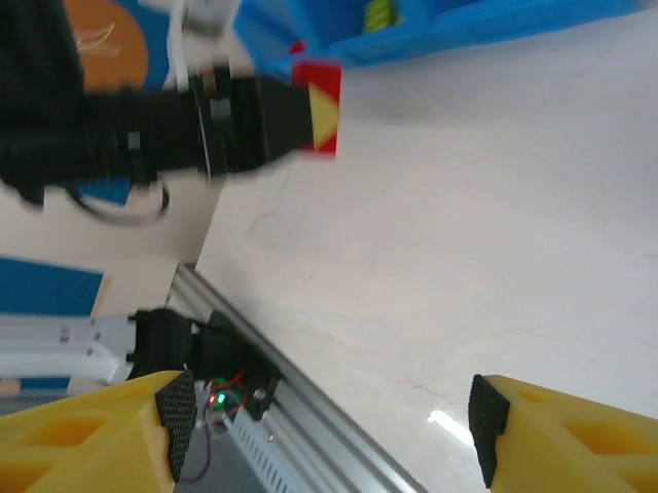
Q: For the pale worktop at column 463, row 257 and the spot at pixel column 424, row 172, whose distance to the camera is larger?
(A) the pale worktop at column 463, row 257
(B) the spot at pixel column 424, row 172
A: B
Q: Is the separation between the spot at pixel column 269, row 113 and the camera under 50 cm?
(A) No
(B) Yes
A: B
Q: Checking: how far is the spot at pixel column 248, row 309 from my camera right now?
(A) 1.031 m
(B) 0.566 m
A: B
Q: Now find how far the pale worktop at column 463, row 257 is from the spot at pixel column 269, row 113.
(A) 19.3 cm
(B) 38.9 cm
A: A
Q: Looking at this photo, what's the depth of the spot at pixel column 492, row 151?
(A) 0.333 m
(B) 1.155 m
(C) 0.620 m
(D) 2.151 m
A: A
